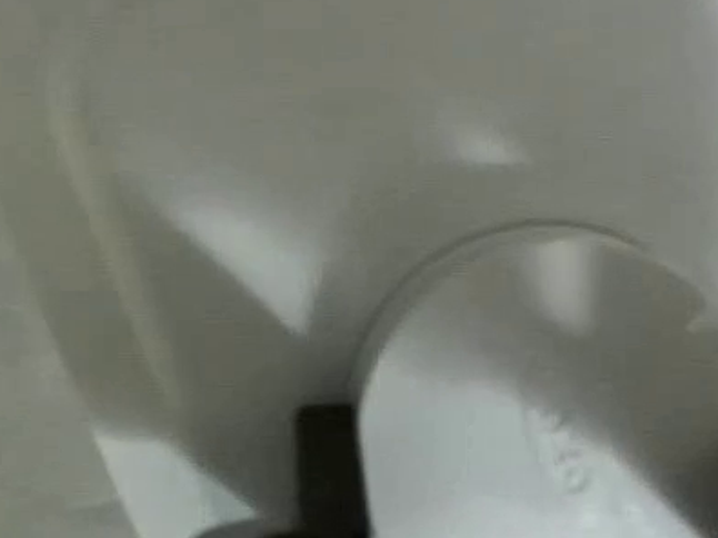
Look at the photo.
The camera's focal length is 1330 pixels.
Say the depth of the surface at (540,382). Give it in cm. Reply in plain English. Answer: 15.9 centimetres, roughly.
Give an estimate of the distance between the surface at (628,369) and the surface at (293,146). Give it in cm. Reply in plain English. Answer: Roughly 4.8 centimetres.
Find out if the surface at (477,535) is farther than 40 centimetres from the camera Answer: no
Depth of the surface at (293,146) from the viewer (cm)? Reply in plain English. Answer: The depth is 15.8 centimetres.
Find the real distance, not the image one, between the surface at (477,535) and the surface at (160,40). Give it in cm. Reply in plain English. Answer: Approximately 7.0 centimetres.
How much distance separates the camera from the surface at (373,93) (cm)? Reply in plain English. Answer: That's 15.8 centimetres.
the depth at the surface at (628,369) (cm)? Reply in plain English. Answer: Approximately 16.0 centimetres.
how far away is the surface at (133,68) from the camera in this shot
Give it in cm. Reply in plain English. Answer: About 15.4 centimetres.
